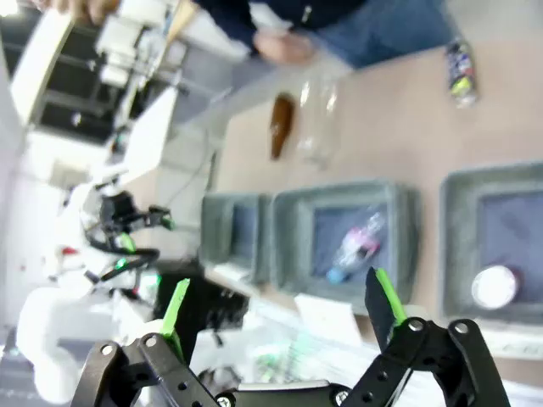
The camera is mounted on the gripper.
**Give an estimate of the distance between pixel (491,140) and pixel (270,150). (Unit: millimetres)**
~602 millimetres

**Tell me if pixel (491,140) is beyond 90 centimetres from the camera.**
No.

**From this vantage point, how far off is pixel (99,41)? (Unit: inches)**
Maybe 160.8 inches.

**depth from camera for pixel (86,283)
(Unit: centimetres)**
The depth is 66.8 centimetres.

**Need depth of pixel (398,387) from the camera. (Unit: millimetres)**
Around 74 millimetres.

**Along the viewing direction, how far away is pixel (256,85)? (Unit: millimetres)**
The depth is 2618 millimetres.

